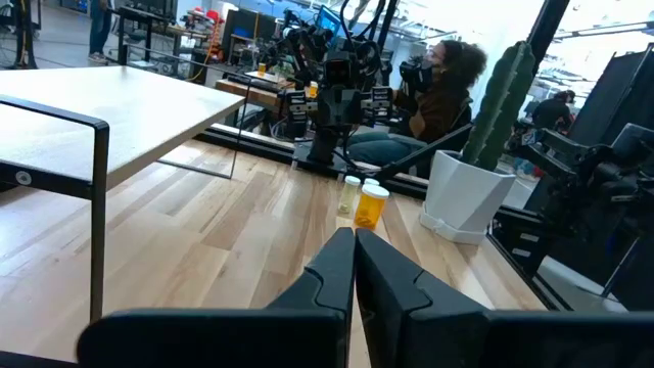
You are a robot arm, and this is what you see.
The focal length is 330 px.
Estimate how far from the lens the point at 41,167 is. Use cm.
About 17.8 cm
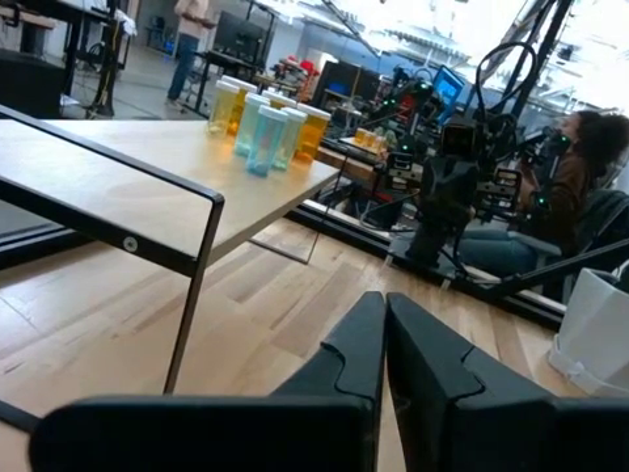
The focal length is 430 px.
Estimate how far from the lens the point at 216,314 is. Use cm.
About 44.0 cm
